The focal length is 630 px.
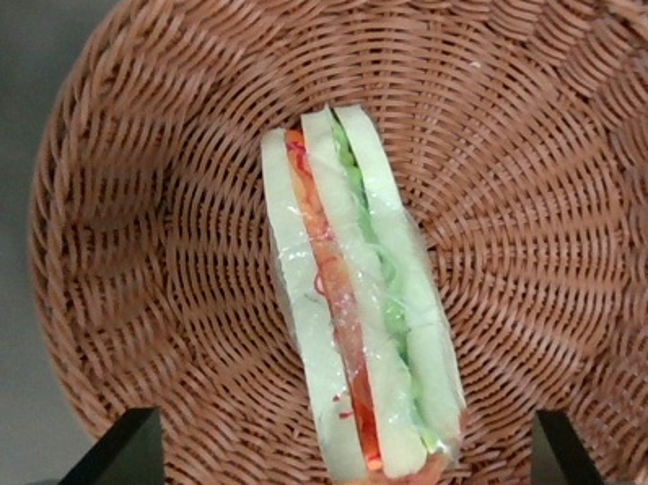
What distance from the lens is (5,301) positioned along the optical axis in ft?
1.117

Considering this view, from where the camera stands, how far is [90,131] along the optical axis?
0.856ft

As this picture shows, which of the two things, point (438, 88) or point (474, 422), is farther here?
point (474, 422)

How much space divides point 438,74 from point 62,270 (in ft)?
0.582

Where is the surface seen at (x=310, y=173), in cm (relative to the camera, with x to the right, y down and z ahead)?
(-0.5, -2.7, 24.8)

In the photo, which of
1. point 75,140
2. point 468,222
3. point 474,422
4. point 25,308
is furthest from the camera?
point 25,308

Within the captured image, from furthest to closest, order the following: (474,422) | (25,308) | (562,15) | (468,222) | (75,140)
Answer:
(25,308), (474,422), (468,222), (75,140), (562,15)

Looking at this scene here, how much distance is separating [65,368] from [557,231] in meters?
0.219

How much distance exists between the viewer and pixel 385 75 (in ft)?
0.887

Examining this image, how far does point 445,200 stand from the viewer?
0.912 ft

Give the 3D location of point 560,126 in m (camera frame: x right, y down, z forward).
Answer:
(0.103, -0.051, 0.263)

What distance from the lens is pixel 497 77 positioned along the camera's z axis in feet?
0.868

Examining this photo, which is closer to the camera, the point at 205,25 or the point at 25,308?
the point at 205,25

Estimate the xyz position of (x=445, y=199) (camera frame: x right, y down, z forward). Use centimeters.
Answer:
(5.5, -1.9, 27.8)

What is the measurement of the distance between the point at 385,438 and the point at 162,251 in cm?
16.1

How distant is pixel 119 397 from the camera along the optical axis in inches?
11.42

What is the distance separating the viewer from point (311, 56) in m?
0.276

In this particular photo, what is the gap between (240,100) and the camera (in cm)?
28.6

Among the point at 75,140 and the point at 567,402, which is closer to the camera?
the point at 75,140

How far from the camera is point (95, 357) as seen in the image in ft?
0.933

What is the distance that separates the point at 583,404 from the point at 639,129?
128mm

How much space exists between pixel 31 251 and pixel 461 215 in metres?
0.180

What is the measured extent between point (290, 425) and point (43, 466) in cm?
14.1
